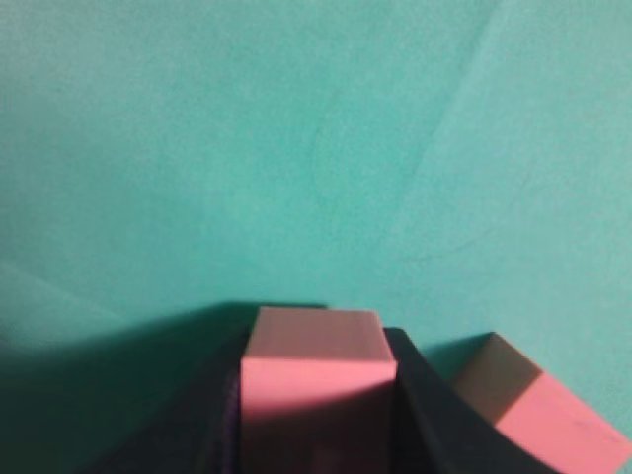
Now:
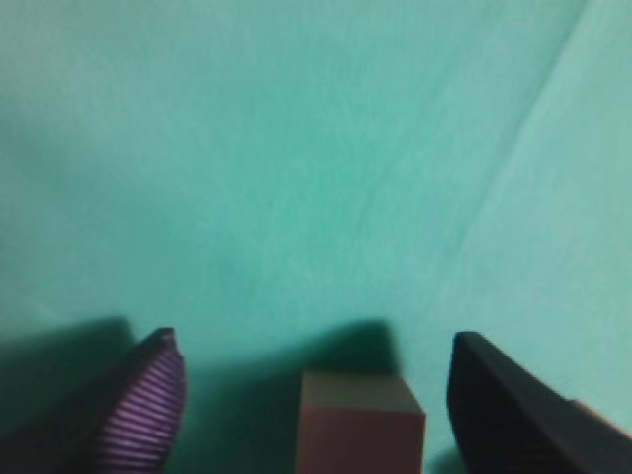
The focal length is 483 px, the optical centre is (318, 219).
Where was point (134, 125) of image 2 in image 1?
[65, 54]
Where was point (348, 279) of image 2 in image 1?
[301, 210]
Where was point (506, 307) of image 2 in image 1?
[462, 231]
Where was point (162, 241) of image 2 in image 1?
[104, 177]
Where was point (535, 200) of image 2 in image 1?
[491, 119]
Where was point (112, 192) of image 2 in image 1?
[47, 127]
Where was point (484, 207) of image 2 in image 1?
[438, 129]
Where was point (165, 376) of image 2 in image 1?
on the gripper
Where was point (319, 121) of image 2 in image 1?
[262, 43]
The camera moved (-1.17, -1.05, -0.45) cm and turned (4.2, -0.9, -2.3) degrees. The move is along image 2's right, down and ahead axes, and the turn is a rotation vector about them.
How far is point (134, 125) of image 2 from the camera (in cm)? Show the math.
In image 1: (65, 54)
Lens distortion: small
Corrected for the turn = (65, 54) rotated by (-4.2, 0.9, 2.3) degrees = (86, 84)
Shift in x = 86 - 134 = -48 px
Pixels from centre = 86 - 318 = -232 px
Depth = (focal length * move right - pixels from centre * move ahead) / shift = (483 * (-1.17) - (-232) * (-0.45)) / (-48) = (-565.11 - 104.4) / (-48) = -669.51 / (-48) = 13.9 cm
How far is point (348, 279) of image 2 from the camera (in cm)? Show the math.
In image 1: (301, 210)
Lens distortion: small
Corrected for the turn = (301, 210) rotated by (-4.2, 0.9, 2.3) degrees = (308, 245)
Shift in x = 308 - 348 = -40 px
Pixels from centre = 308 - 318 = -10 px
Depth = (focal length * move right - pixels from centre * move ahead) / shift = (483 * (-1.17) - (-10) * (-0.45)) / (-40) = (-565.11 - 4.5) / (-40) = -569.61 / (-40) = 14.2 cm
